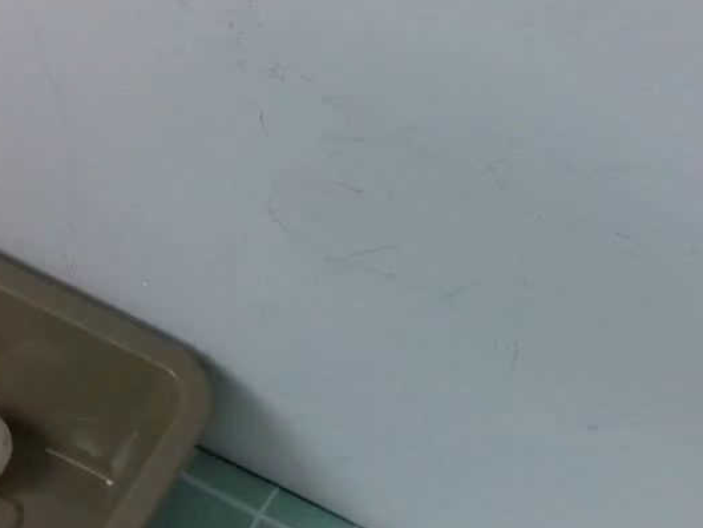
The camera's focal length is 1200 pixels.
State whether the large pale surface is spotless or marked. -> marked with dark scuffs
From the camera, how far is the point at pixel (662, 83) in centimeters? Tell me briefly. -> It's 37.2 centimeters away.
Where along the depth axis is pixel (294, 230), counting from the camera in centimeters? Tell me briefly. -> 50.3 centimeters.
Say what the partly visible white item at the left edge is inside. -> The white item is inside the brown container.
Say whether pixel (161, 221) sits closer to the lens than pixel (308, 140) does. -> nope
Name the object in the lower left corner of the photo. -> a brown tray or tub
